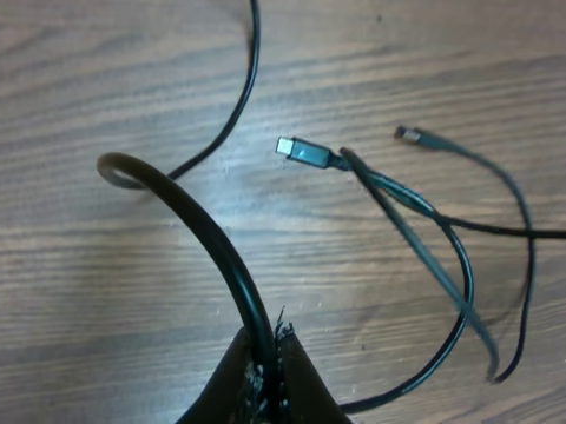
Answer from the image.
What depth would a depth sensor at the camera report for the spot at column 191, row 165? Reply in plain English. Maybe 0.250 m.
What depth would a depth sensor at the camera report for the spot at column 129, row 284? Reply in plain English. Maybe 0.239 m.
What depth would a depth sensor at the camera report for the spot at column 387, row 222? Reply in plain English. Maybe 0.286 m.
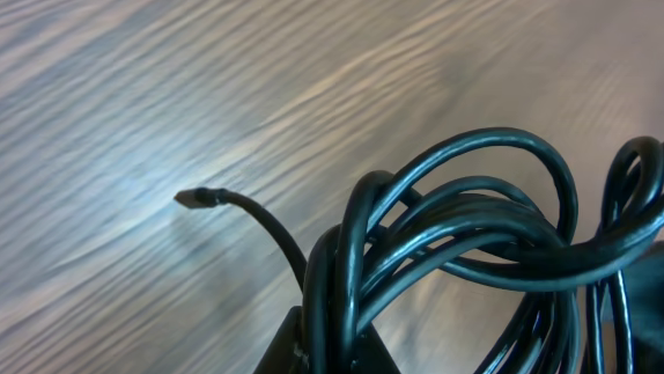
What depth would a depth sensor at the camera report for the spot at column 113, row 293? Reply in plain English. Maybe 0.203 m.
What depth would a depth sensor at the camera report for the spot at column 61, row 5? Reply in plain English. Maybe 0.224 m.
What depth would a depth sensor at the camera report for the spot at column 270, row 77? Reply in plain English. Maybe 0.266 m.
